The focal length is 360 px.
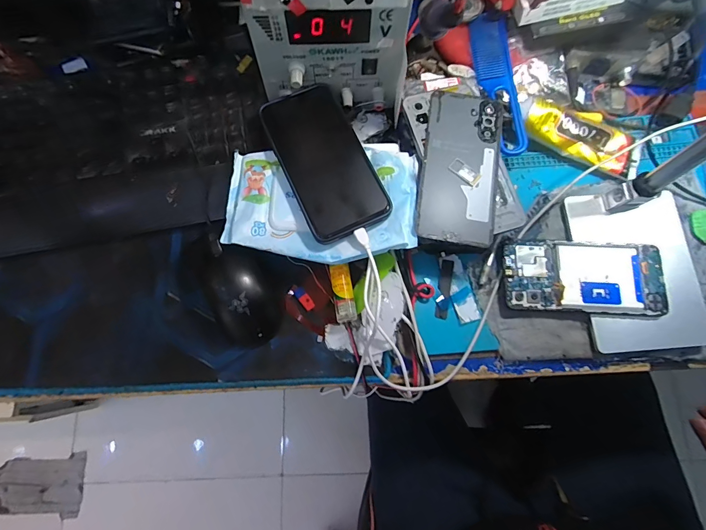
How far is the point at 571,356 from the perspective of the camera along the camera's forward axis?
1.207 feet

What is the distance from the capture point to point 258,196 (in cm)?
35.5

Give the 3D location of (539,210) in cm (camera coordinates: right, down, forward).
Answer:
(20.3, -6.0, 39.6)

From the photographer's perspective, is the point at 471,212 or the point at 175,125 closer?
the point at 471,212

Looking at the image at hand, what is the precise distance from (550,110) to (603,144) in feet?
0.248

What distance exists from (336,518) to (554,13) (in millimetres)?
1191

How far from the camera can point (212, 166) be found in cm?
37.8

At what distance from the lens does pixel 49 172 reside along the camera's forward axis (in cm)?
37.1

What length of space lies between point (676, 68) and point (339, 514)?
3.849 feet

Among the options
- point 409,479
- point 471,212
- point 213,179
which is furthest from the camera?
point 409,479

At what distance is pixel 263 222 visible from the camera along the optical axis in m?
0.351

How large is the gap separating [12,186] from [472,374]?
19.92 inches

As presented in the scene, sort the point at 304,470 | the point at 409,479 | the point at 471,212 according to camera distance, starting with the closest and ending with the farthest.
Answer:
1. the point at 471,212
2. the point at 409,479
3. the point at 304,470

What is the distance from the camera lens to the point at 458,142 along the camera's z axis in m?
0.360

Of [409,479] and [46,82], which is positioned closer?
[46,82]

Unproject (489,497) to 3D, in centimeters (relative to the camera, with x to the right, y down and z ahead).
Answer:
(20.2, 34.4, 53.8)

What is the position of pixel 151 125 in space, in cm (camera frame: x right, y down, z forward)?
(-21.1, -14.6, 38.2)

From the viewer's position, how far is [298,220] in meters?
0.350

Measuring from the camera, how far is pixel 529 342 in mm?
366

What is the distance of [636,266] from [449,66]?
11.55 inches

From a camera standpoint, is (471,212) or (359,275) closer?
(471,212)

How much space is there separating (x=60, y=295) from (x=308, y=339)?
0.848 ft

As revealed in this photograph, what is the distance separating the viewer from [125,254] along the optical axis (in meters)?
0.382
